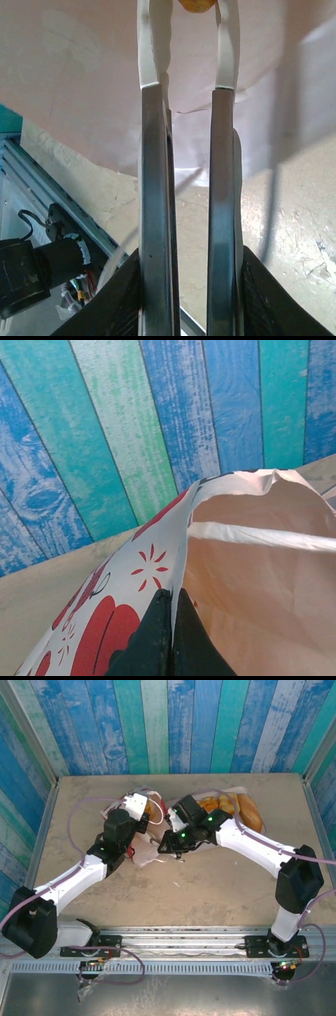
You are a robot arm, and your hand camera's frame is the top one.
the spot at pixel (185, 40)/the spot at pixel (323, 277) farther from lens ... The spot at pixel (185, 40)
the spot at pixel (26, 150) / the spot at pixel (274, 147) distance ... 47.5 cm
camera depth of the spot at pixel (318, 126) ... 20.1 cm
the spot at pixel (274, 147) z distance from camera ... 22.6 cm
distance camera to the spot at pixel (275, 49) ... 21.6 cm
